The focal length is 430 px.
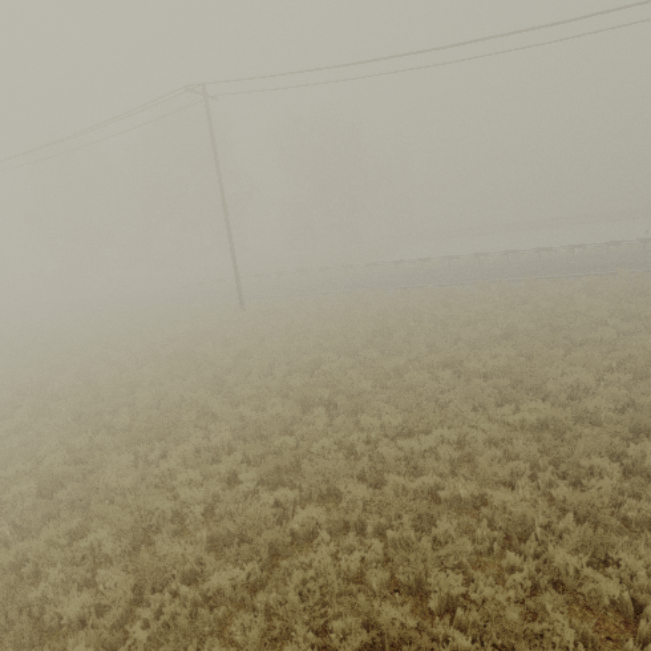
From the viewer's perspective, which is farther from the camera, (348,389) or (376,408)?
(348,389)

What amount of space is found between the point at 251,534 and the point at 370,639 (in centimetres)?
251

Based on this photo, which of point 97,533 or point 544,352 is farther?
point 544,352

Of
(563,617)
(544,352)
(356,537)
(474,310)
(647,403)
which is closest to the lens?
(563,617)

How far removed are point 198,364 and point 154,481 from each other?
8.36 m

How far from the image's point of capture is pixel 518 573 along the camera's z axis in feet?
18.7

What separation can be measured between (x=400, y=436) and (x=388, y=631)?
540 centimetres

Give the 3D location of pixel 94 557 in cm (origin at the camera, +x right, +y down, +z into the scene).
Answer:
(-409, 412, 699)

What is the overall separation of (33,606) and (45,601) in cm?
16

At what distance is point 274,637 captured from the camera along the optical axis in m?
5.01

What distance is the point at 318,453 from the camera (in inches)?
372

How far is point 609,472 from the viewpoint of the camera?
24.7ft

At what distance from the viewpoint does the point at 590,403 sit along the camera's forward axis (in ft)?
32.3

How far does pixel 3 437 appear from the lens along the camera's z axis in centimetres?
1175

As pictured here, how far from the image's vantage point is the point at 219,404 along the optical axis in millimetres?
12462

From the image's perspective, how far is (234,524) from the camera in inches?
264

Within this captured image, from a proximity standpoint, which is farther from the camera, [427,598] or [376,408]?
[376,408]

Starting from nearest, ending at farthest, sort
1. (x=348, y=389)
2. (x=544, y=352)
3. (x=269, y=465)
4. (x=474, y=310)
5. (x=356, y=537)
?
(x=356, y=537), (x=269, y=465), (x=348, y=389), (x=544, y=352), (x=474, y=310)

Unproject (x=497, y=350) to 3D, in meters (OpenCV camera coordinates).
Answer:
(5.43, 0.83, 14.08)

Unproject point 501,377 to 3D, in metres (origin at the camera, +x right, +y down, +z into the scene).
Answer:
(4.98, 1.54, 12.57)
